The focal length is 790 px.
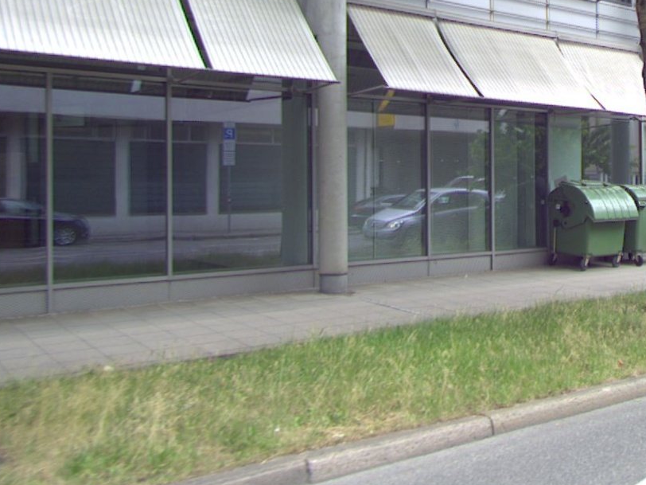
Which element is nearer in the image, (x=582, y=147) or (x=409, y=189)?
(x=409, y=189)

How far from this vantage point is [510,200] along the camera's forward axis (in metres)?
14.1

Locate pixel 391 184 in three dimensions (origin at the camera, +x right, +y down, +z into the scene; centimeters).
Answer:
(109, -89, 1263)

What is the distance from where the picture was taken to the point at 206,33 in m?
9.64

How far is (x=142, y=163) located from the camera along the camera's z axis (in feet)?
58.9

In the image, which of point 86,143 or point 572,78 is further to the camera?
point 86,143

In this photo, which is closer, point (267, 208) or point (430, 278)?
point (430, 278)

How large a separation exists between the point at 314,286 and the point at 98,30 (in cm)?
439

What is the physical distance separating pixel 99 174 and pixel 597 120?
36.2 ft

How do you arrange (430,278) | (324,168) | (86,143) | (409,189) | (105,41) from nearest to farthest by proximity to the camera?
1. (105,41)
2. (324,168)
3. (430,278)
4. (409,189)
5. (86,143)

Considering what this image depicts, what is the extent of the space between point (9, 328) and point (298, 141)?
4.57 meters

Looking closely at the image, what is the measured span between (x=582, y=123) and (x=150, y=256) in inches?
380

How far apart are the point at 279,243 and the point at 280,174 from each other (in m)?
1.01

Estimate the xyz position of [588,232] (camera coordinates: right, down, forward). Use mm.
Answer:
(4525, -147, 13012)

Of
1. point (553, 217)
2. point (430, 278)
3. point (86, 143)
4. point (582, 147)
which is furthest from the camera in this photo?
point (86, 143)

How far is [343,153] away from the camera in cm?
1087

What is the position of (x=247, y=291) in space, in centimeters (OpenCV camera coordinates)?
(-96, 62, 1100)

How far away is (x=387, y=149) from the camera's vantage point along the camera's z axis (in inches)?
495

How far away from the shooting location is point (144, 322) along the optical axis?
9.15 metres

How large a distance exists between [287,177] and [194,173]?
12.7 feet

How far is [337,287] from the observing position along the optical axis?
10952mm

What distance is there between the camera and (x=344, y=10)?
35.3 feet

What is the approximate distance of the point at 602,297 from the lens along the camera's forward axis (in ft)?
29.8
